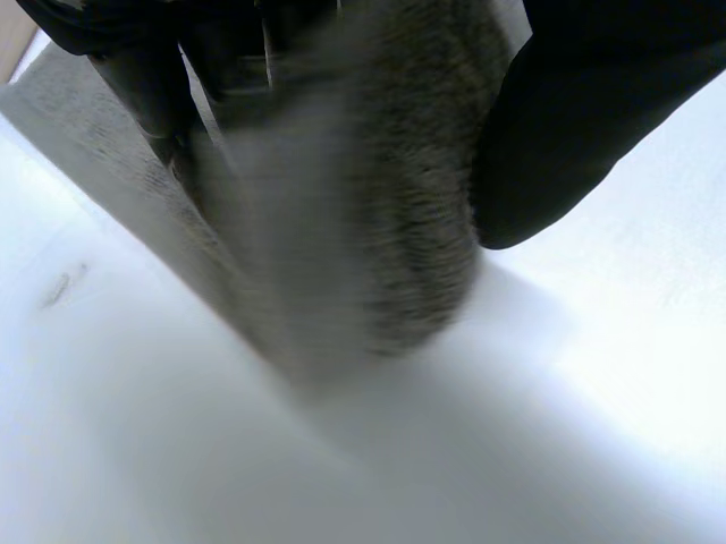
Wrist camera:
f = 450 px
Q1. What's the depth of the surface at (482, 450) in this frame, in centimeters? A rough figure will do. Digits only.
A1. 17

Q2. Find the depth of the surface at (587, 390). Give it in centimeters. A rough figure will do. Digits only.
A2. 16

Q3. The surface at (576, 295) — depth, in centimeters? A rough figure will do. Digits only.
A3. 17

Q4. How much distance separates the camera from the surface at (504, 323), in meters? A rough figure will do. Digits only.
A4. 0.18

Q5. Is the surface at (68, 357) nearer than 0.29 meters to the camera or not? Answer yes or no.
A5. Yes.

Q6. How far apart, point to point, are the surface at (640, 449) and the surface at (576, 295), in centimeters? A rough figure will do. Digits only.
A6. 6

